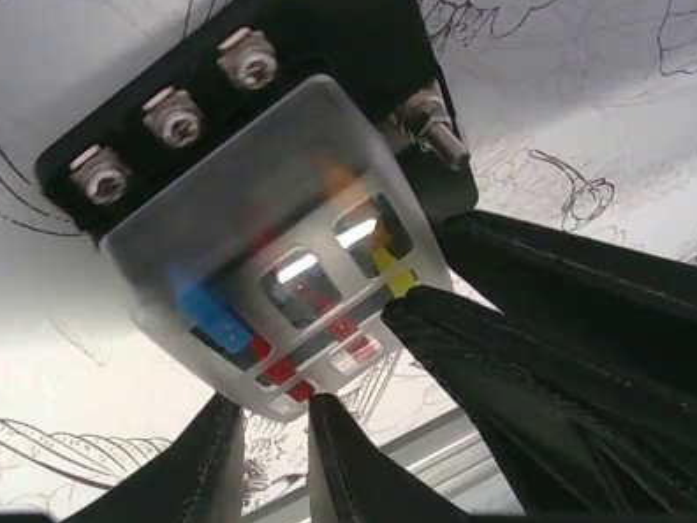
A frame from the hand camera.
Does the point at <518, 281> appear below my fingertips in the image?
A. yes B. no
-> B.
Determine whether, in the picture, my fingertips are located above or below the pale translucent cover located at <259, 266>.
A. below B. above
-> A.
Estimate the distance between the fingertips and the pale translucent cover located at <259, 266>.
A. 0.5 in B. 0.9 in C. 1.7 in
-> C.
